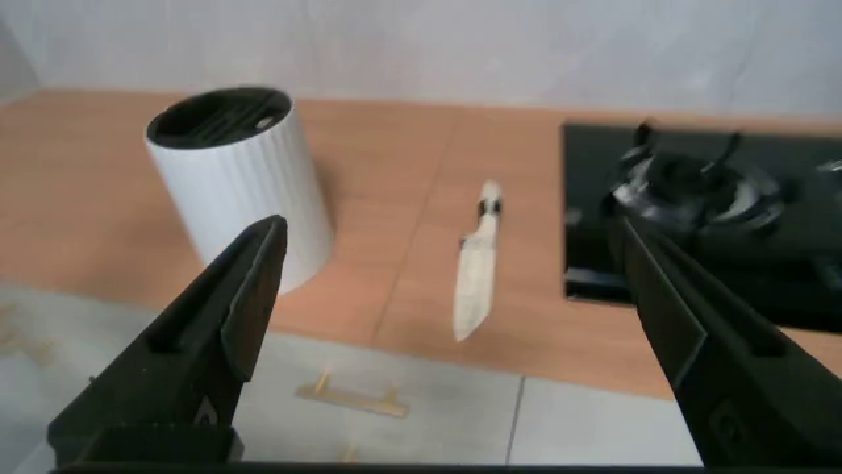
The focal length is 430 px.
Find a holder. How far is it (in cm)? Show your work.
Location: (242, 178)
Opposite edges: (180, 213), (314, 170)
Apparent size = √((314 − 180)² + (213 − 170)²) = 141 px
True size ≈ 13.6 cm
Depth = focal length × true size ÷ apparent size = 430 × 13.6 ÷ 141 = 41.5 cm
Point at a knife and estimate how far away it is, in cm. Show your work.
Location: (476, 263)
Opposite edges: (458, 259), (495, 263)
Apparent size = √((495 − 458)² + (263 − 259)²) = 37 px
True size ≈ 4.5 cm
Depth = focal length × true size ÷ apparent size = 430 × 4.5 ÷ 37 = 52.3 cm
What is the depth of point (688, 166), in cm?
60.0
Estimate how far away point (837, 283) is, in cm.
45.6
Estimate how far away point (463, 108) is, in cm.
81.7
